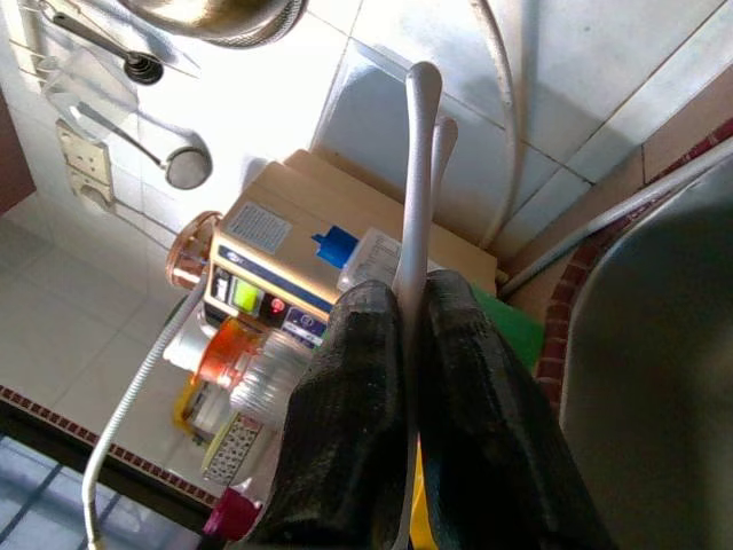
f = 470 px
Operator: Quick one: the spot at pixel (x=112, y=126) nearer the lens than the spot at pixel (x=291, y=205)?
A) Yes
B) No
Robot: B)
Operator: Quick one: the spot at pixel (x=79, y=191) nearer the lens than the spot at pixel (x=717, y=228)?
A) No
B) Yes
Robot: A)
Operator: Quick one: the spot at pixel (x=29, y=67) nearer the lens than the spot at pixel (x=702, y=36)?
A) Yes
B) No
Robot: B)
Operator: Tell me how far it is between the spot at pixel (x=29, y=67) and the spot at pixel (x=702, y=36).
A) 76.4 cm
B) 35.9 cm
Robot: A)
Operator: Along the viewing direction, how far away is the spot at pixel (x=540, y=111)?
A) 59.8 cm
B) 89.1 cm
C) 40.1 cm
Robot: C)
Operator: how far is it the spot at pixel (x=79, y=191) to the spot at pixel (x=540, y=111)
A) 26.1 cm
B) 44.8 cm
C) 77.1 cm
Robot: C)
